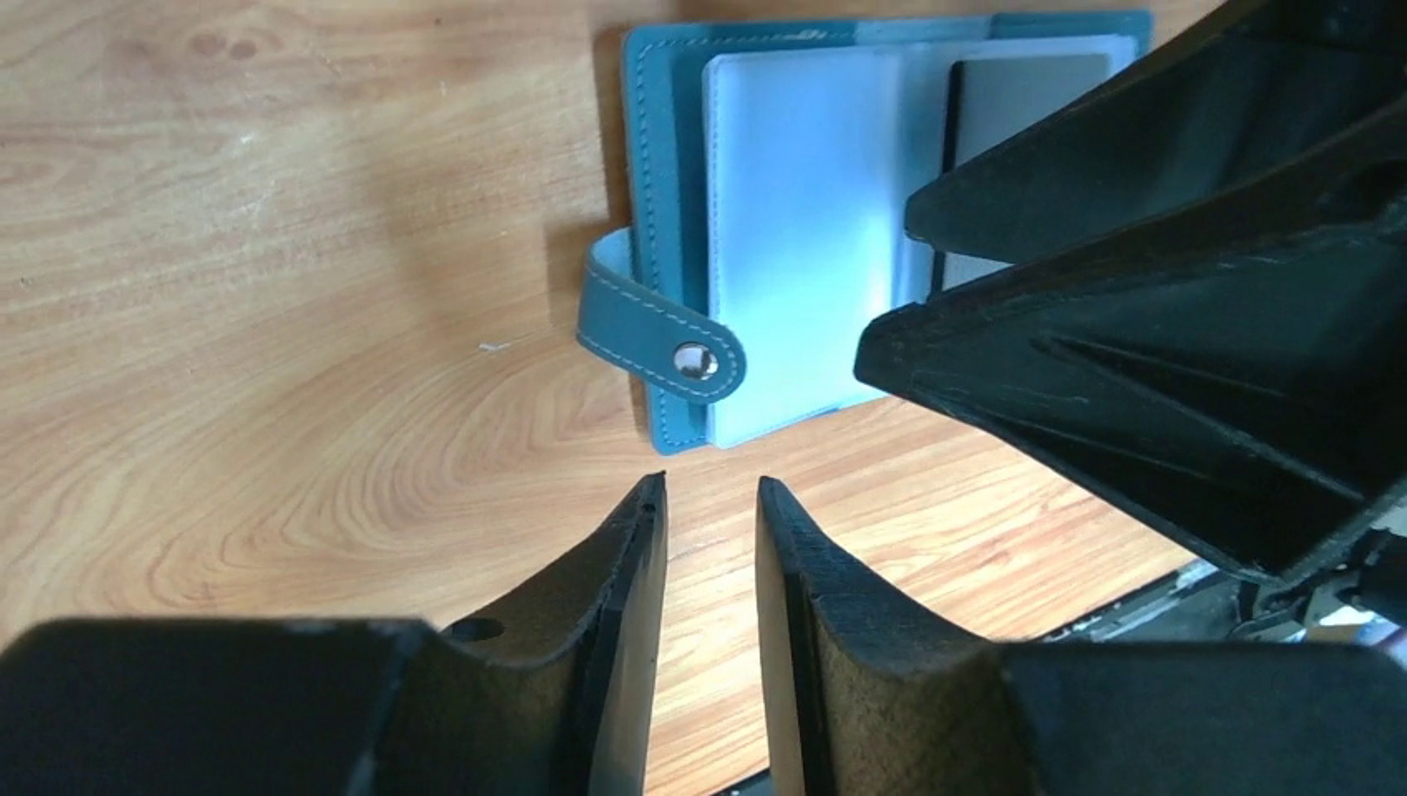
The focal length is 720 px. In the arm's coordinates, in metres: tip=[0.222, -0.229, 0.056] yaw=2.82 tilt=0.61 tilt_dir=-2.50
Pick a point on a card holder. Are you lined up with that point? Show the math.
Card holder: pixel (735, 289)
Spot straight below the gripper: (647, 408)
Error right in the image ~ 0.021 m
Error up in the image ~ 0.032 m
Image right, in the arm's axes = (cos(yaw), sin(yaw)) = (cos(2.82), sin(2.82)) = (-0.949, 0.316)
Image up, in the arm's axes = (-sin(yaw), cos(yaw)) = (-0.316, -0.949)
Move = error right * image right + error up * image up = 0.021 * (-0.949, 0.316) + 0.032 * (-0.316, -0.949) = (-0.030, -0.024) m
New position = tip + move = (0.222, -0.229) + (-0.030, -0.024) = (0.192, -0.253) m
Length of the move = sqrt((-0.030)**2 + (-0.024)**2) = 0.038 m
Lined up (within 0.02 m)? 0.038 >= 0.02, so no
